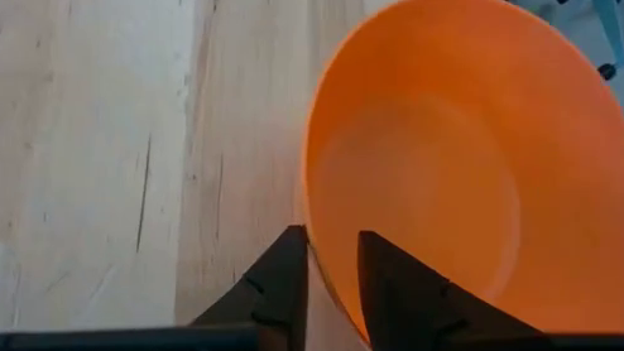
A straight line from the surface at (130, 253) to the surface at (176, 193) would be 1 in long.
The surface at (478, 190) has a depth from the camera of 6 in.
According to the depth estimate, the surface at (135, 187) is 5 in from the camera.
